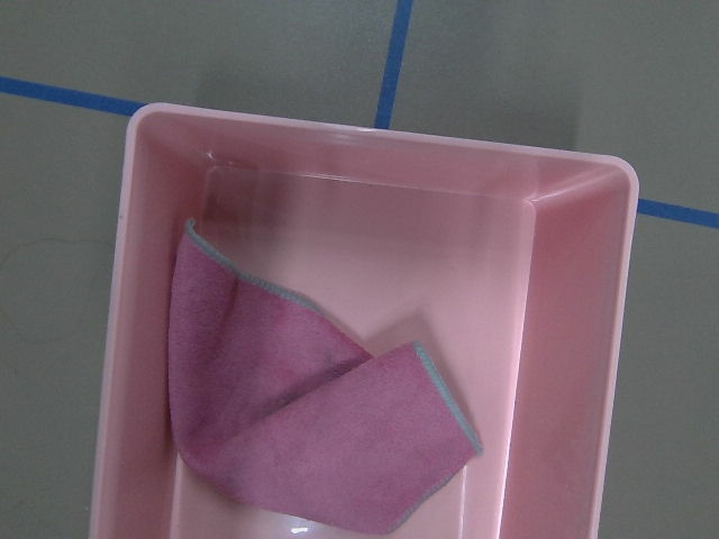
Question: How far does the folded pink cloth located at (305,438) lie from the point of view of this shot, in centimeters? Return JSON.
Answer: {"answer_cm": 31.8}

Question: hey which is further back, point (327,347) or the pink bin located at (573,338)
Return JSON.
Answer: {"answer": "point (327,347)"}

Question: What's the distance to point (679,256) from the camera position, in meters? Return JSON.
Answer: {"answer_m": 0.358}

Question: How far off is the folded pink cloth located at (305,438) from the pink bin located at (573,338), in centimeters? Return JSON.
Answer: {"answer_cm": 16.9}

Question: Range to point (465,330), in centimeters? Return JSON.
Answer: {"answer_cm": 35.0}

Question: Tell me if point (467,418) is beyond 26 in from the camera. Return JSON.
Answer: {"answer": false}

